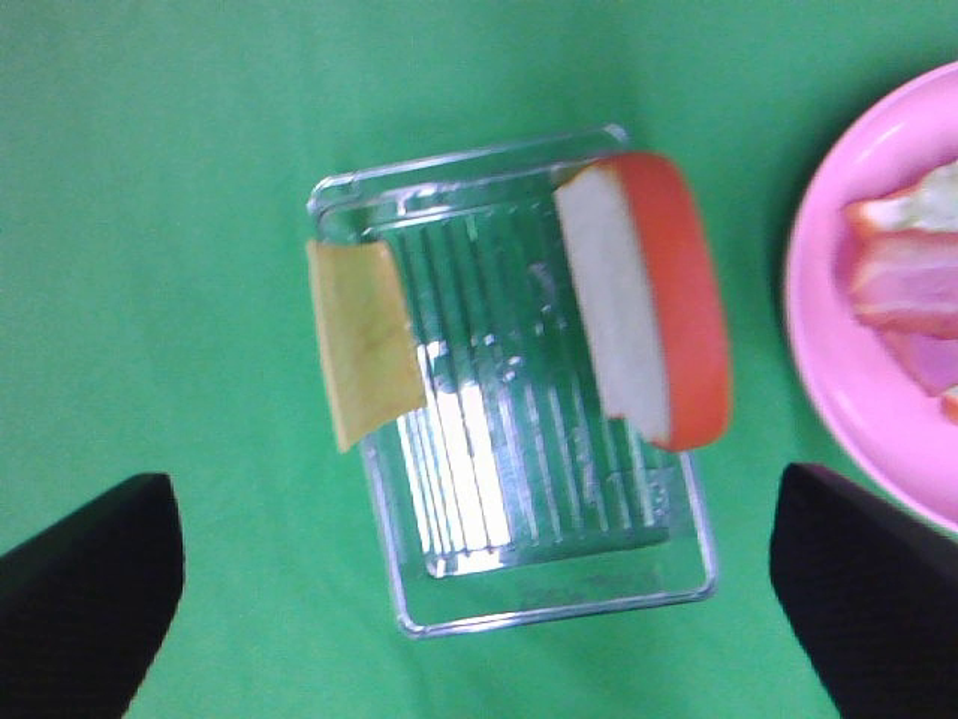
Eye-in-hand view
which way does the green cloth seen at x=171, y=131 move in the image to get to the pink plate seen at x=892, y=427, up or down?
down
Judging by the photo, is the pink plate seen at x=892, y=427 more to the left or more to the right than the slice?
right
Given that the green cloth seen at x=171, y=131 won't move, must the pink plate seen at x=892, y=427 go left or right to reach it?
left
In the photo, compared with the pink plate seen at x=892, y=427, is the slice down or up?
up
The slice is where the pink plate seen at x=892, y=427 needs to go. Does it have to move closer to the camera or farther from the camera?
closer
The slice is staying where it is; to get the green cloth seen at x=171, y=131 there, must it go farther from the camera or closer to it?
closer
